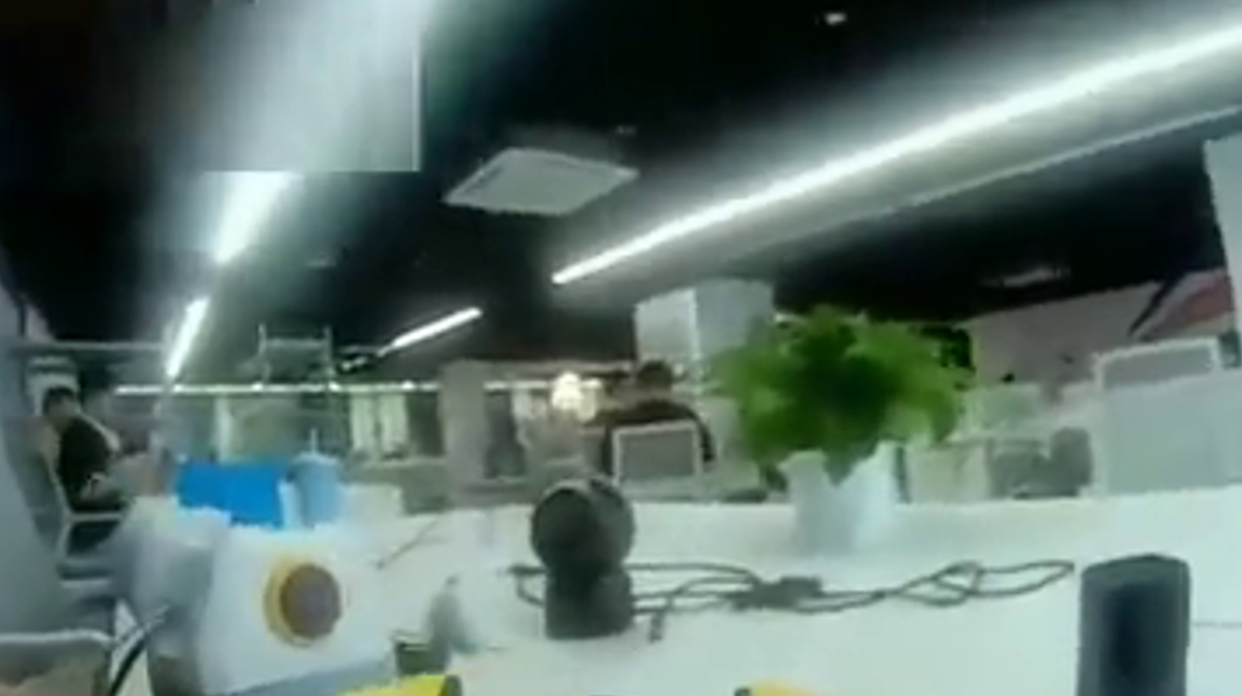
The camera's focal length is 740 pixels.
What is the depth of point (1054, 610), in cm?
47.9
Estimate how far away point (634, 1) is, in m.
2.696
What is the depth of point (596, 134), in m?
3.752
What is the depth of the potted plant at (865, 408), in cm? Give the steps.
Actual size ≈ 27.9 cm
Endpoints: (759, 466), (951, 363)
Apparent size = √((951 - 759)² + (466 - 363)²) = 218 px
Distance = focal length · actual size / apparent size = 740 · 27.9 / 218 = 94.7 cm
